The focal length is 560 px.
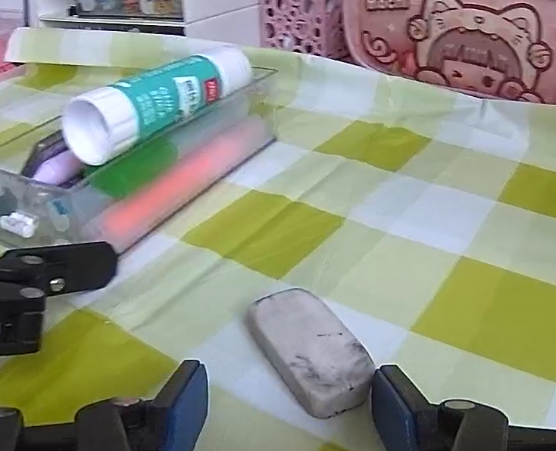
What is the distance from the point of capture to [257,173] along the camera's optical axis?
0.981 feet

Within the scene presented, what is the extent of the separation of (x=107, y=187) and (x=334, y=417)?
0.13 m

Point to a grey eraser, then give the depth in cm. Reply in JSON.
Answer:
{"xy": [310, 362], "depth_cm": 16.7}

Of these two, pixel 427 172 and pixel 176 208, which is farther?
pixel 427 172

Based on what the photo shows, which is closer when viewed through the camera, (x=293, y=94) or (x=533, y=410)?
(x=533, y=410)

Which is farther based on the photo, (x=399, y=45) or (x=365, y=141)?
(x=399, y=45)

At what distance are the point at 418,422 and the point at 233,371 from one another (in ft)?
0.29

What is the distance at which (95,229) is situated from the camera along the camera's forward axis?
0.22 metres

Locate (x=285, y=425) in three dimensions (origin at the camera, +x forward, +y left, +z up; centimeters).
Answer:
(15.9, -0.2, -5.9)

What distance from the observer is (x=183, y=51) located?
0.42m

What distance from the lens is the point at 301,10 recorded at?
18.10 inches

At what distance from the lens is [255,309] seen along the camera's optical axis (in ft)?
0.62

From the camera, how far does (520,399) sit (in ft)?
0.53

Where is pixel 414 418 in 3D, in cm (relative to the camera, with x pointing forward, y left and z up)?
(10.1, -2.6, -3.7)

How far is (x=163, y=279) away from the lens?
0.22 metres

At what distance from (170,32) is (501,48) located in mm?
257

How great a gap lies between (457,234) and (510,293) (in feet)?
0.15

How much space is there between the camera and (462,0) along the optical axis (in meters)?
0.35
